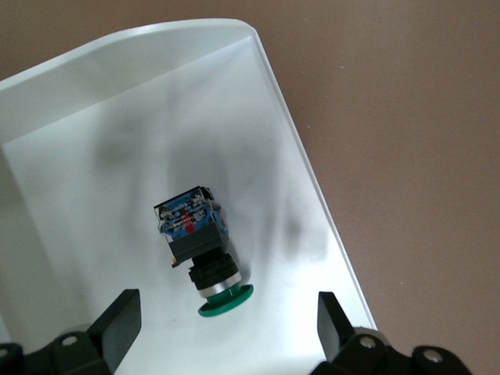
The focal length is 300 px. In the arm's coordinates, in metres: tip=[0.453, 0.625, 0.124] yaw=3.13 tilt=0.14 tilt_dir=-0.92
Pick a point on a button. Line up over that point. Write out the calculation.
Button: at (201, 248)
Where the gripper would land: (237, 283)
Gap right in the image ≈ -0.021 m
Gap up in the image ≈ 0.024 m
Image right, in the arm's axes = (cos(yaw), sin(yaw)) = (cos(3.13), sin(3.13)) = (-1.000, 0.012)
Image up, in the arm's axes = (-sin(yaw), cos(yaw)) = (-0.012, -1.000)
Move = gap right × image right + gap up × image up = -0.021 × (-1.000, 0.012) + 0.024 × (-0.012, -1.000) = (0.021, -0.024) m
New position = tip + move = (0.453, 0.625) + (0.021, -0.024) = (0.474, 0.601) m
Length of the move = √(0.021² + (-0.024)²) = 0.032 m
Already lined up (within 0.02 m)? 0.032 ≥ 0.02, so no
